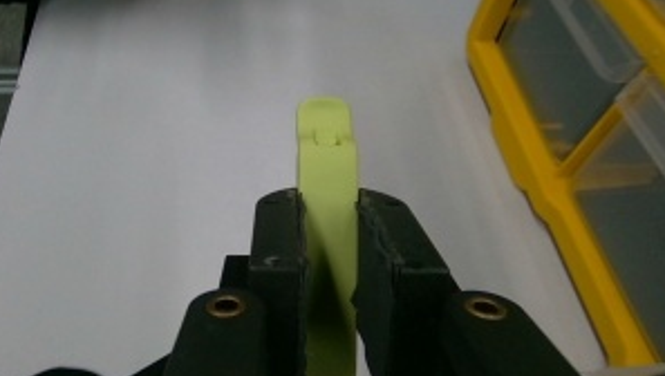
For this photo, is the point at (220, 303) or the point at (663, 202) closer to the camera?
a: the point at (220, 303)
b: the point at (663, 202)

a

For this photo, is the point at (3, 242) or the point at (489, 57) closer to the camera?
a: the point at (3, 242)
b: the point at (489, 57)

a

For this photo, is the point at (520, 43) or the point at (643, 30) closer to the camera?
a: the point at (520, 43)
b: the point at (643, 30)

b

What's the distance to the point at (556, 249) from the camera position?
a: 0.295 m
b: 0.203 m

a

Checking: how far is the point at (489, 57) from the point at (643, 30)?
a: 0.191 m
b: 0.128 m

b

